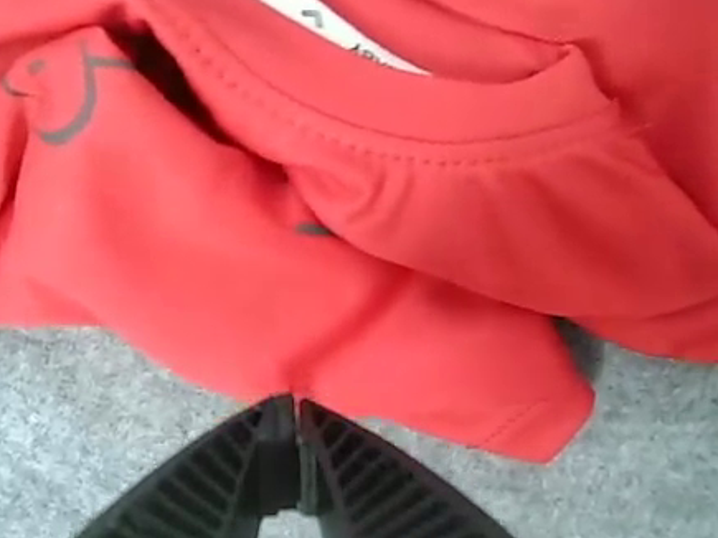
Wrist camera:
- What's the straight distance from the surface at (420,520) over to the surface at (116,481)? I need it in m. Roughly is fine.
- 0.15 metres
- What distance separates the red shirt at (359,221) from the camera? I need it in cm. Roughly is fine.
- 15 centimetres
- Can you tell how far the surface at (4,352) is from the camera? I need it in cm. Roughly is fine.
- 21 centimetres
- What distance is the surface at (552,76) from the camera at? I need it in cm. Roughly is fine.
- 16 centimetres
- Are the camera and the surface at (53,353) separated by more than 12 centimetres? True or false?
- true
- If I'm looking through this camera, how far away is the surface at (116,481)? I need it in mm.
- 216 millimetres
